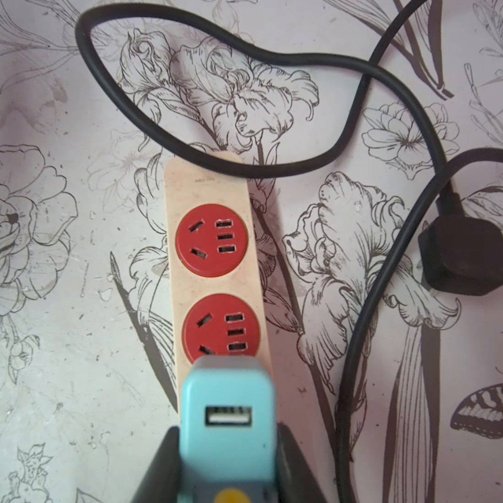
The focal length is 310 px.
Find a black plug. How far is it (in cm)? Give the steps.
Pixel: (465, 253)
Opposite edges: (435, 288), (489, 221)
Apparent size = √((489 − 435)² + (288 − 221)²) = 86 px
Real size ≈ 4.2 cm
Distance = focal length × real size ÷ apparent size = 310 × 4.2 ÷ 86 = 15.1 cm
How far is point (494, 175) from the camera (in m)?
0.20
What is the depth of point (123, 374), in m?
0.17
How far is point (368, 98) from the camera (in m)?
0.21
